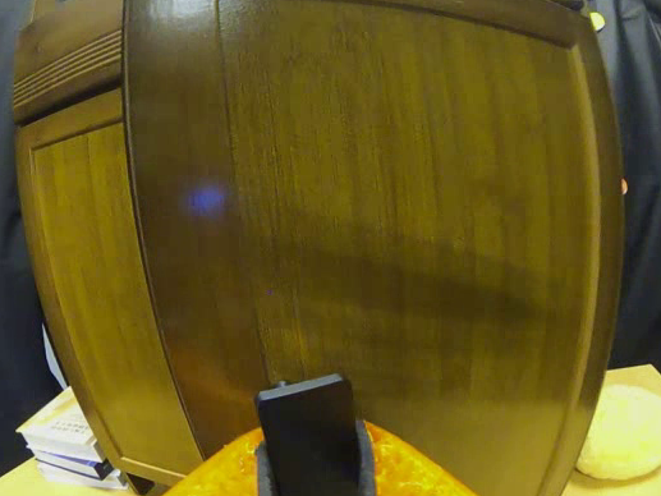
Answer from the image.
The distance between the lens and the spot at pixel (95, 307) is 0.366 m.
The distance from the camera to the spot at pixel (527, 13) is 0.177 m.
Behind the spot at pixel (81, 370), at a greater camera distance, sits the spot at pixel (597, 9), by 0.393 m.
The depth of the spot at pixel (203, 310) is 0.148 m.
